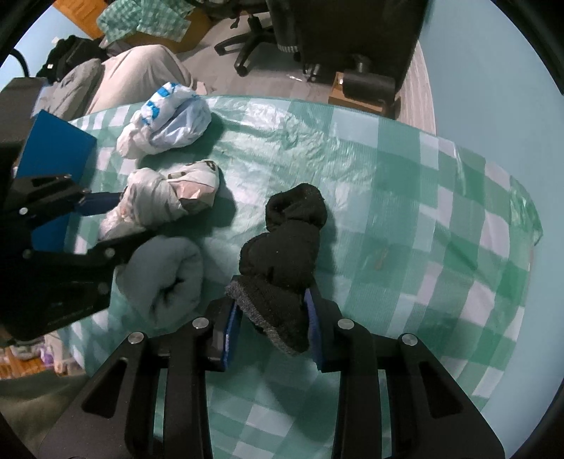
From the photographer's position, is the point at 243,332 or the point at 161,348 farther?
the point at 243,332

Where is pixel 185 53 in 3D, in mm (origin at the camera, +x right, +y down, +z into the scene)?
(-683, -1358, 1178)

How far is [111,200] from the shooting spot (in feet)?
0.45

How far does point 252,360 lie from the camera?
0.13m

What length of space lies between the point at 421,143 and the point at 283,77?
3.601 feet

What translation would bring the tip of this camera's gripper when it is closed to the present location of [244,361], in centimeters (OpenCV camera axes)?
(-2.2, 5.8, 0.5)

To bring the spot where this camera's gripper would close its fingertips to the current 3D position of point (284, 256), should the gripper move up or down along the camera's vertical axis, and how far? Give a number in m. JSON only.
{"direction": "up", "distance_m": 0.023}

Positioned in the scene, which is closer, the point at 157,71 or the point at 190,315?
the point at 190,315

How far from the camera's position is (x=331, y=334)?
0.237 ft

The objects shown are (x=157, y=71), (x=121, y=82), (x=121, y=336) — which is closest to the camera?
(x=121, y=336)

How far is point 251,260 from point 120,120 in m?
0.26

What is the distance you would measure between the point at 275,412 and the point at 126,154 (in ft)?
0.81

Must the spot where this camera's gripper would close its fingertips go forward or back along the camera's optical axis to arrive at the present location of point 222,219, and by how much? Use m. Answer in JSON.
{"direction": "forward", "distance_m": 0.022}

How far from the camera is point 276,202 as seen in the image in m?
0.12

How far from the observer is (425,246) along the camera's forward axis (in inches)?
4.57

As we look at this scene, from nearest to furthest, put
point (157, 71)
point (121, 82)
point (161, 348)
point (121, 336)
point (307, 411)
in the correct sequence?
1. point (161, 348)
2. point (307, 411)
3. point (121, 336)
4. point (121, 82)
5. point (157, 71)

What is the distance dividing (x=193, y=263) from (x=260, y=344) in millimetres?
71

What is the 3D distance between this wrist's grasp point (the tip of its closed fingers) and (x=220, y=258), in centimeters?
4.5

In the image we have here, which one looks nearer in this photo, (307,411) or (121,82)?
(307,411)

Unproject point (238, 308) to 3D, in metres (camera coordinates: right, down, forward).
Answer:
(-0.016, 0.037, 0.095)

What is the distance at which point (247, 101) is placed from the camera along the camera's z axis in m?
0.16

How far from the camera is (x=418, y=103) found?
0.48 meters

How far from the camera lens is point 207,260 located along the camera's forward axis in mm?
150

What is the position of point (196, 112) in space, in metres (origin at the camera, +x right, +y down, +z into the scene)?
(-0.058, -0.089, 0.142)

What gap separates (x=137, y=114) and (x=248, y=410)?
0.26m

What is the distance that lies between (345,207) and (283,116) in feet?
0.27

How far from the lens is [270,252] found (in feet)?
0.34
